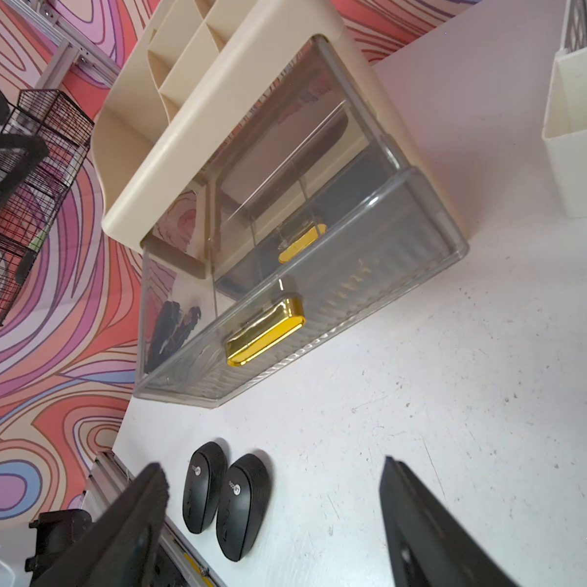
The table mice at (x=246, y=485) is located 11.9 inches from the end effector's fingertips.
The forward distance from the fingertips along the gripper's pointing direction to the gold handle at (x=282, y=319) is 2.9 inches.
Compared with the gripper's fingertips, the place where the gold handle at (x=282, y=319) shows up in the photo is higher.
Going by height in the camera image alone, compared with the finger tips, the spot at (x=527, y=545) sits lower.
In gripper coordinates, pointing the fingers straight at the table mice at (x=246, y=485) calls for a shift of 1.4 inches left and 9.8 inches down.
